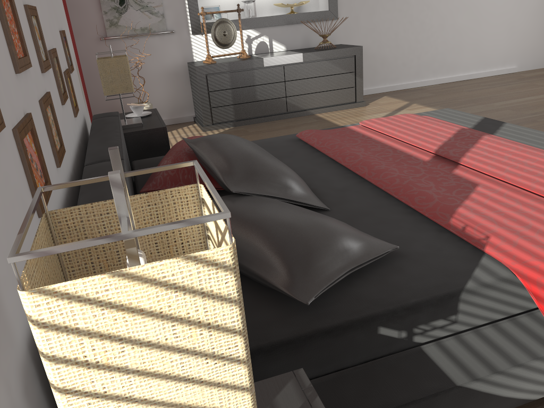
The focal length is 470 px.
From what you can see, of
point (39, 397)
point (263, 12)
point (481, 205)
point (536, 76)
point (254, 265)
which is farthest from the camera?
point (536, 76)

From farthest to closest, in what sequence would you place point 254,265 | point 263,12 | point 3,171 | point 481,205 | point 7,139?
point 263,12 → point 481,205 → point 254,265 → point 7,139 → point 3,171

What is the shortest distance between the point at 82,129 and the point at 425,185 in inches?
66.3

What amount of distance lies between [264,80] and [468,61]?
287cm

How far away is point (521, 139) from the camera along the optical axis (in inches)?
94.1

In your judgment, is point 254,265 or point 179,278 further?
point 254,265

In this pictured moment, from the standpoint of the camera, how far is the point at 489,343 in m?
1.21

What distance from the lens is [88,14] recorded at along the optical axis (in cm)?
438

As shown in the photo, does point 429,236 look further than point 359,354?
Yes

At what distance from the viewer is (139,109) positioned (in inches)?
127

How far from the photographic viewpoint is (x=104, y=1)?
4376 millimetres

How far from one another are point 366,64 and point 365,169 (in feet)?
12.2

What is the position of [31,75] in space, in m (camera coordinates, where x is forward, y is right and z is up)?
(1.31, -0.67, 0.36)

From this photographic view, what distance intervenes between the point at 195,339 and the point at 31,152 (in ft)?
2.80

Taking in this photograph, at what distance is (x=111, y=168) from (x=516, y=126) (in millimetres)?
2174

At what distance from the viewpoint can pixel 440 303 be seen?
1.21 metres

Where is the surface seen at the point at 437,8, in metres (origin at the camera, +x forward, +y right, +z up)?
(5.45, 1.91, 2.26)

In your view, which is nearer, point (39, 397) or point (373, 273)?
point (39, 397)

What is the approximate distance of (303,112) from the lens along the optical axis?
475 cm

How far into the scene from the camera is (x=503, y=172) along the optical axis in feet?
6.07

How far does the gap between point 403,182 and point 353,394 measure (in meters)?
1.00

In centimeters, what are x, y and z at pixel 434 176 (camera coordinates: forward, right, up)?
(194, 67, 11)

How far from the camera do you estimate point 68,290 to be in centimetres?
38
